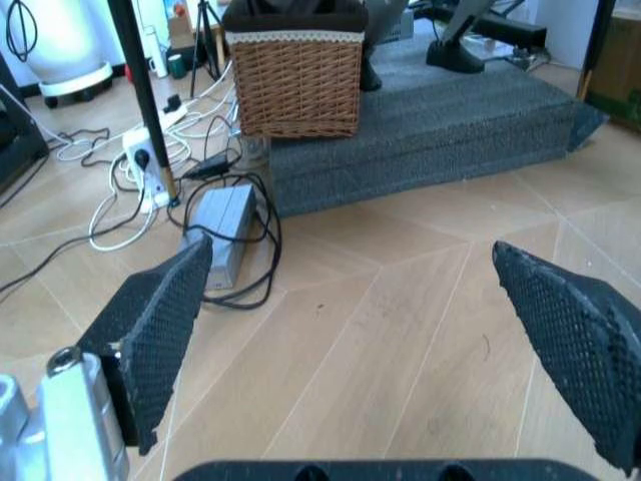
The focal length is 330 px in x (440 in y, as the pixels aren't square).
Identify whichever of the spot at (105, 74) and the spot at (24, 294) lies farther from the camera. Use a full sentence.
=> In terms of distance to the camera, between the spot at (105, 74) and the spot at (24, 294) the larger belongs to the spot at (105, 74).
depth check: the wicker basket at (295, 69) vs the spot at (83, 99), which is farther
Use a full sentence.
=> Between the wicker basket at (295, 69) and the spot at (83, 99), the more distant from the lens is the spot at (83, 99).
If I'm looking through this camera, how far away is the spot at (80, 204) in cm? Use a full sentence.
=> The spot at (80, 204) appears at a camera distance of 104.0 centimetres.
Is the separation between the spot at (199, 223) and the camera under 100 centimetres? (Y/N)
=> Y.
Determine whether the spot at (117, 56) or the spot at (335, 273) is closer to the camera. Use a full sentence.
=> The nearer to the camera, of the spot at (117, 56) and the spot at (335, 273), is the spot at (335, 273).
